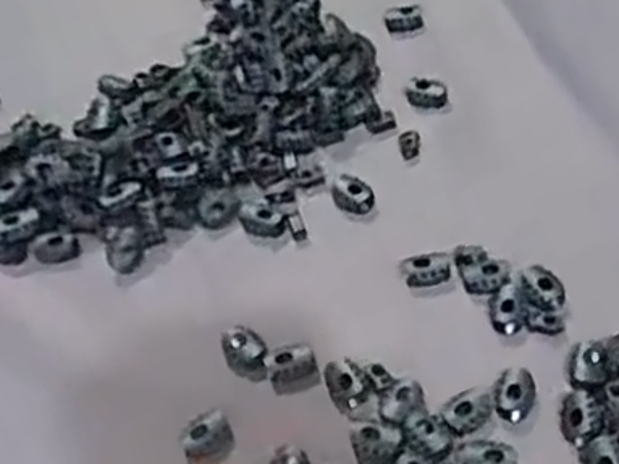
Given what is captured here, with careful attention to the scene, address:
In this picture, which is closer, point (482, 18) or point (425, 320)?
point (425, 320)

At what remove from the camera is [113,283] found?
49.9cm

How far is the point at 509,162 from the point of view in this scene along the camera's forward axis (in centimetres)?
50.3

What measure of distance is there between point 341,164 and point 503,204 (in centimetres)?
8.9

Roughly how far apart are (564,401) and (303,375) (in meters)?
0.115

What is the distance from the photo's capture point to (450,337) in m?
0.439

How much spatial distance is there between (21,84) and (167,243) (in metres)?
0.165

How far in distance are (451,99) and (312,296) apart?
146mm

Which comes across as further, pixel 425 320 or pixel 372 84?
pixel 372 84

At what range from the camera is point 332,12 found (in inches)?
23.82

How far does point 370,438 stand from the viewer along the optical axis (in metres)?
0.410

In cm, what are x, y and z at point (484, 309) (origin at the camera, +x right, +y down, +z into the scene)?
(7.9, 3.5, 44.6)

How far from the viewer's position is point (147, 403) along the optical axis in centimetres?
45.3

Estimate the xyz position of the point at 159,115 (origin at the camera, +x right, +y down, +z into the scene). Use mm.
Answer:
(-76, -59, 545)

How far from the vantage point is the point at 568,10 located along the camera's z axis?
0.584 meters

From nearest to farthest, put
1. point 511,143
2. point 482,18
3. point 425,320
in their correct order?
point 425,320, point 511,143, point 482,18

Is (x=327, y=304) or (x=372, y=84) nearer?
(x=327, y=304)

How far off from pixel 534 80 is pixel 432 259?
13.8cm

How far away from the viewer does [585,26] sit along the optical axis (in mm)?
573

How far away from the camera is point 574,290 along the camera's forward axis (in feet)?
1.457

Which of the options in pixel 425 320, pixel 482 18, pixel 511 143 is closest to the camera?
pixel 425 320

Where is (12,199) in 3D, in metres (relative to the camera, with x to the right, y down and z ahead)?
(-0.146, -0.014, 0.524)

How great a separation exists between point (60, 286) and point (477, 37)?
0.868 ft
